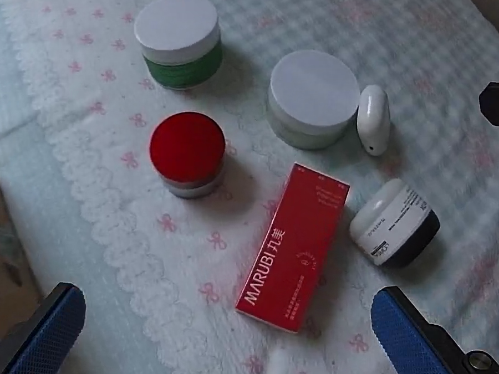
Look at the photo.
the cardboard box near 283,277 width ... 40mm
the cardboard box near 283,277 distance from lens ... 199mm
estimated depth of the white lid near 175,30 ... 242mm
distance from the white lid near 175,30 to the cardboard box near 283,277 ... 196mm
